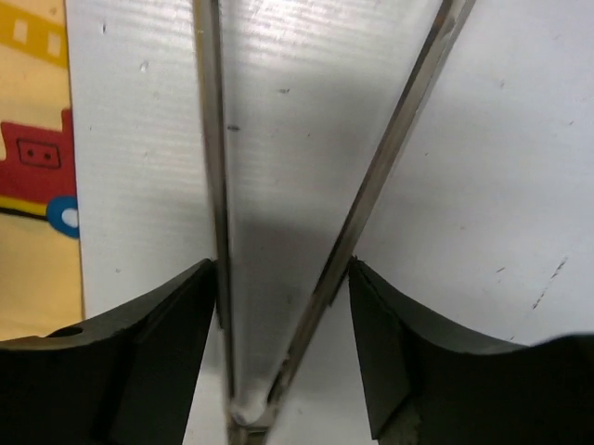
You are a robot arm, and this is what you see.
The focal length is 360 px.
### Let me know the depth of pixel (341,143).
129 mm

### What's the depth to pixel (188,260)?
148 mm

### camera to pixel (498,234) distance pls
141 mm

### Estimate the camera's range to pixel (293,204).
138 mm

